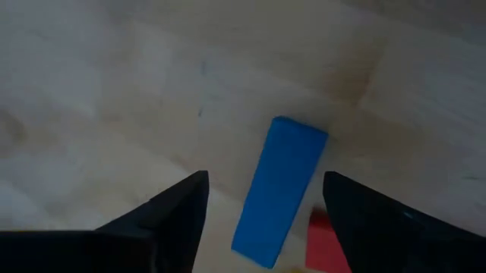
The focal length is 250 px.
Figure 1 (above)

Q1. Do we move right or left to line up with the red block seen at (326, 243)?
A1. Right.

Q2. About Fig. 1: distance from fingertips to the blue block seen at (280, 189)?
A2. 30mm.

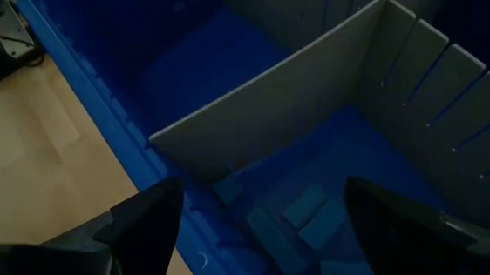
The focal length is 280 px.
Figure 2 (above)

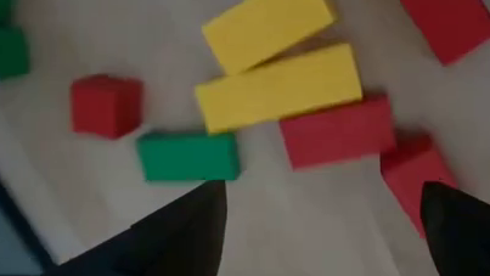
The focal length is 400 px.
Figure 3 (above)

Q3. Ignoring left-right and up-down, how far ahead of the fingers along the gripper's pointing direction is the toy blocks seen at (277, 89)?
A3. 110mm.

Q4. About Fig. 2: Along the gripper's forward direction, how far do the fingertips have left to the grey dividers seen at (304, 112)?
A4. 231mm.

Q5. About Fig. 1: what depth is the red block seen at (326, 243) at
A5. 132mm.

